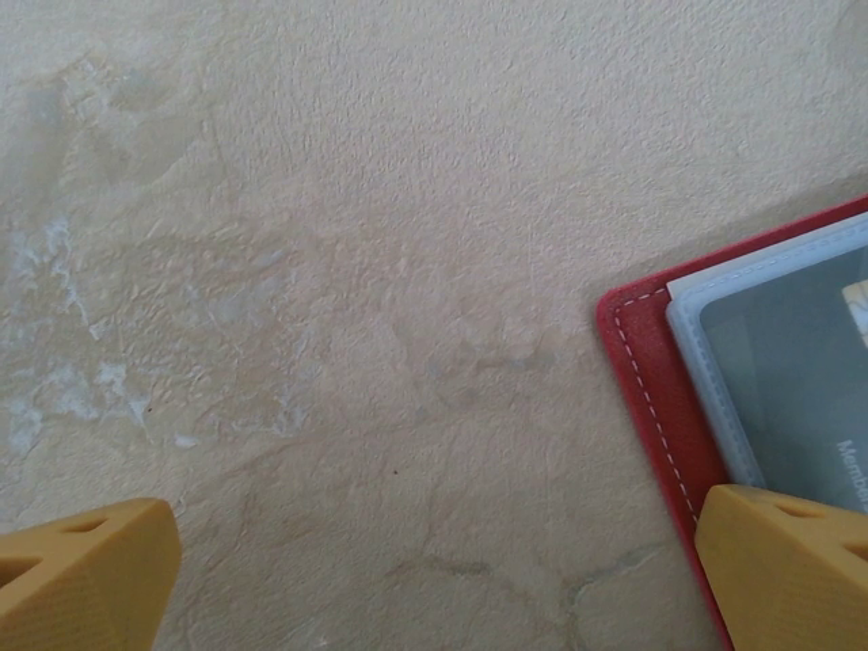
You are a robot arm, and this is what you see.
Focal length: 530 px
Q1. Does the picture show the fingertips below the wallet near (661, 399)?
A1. Yes

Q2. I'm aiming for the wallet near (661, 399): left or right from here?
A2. Right

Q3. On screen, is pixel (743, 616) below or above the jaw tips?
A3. Below

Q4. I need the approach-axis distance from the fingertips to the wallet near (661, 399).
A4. 1.2 centimetres

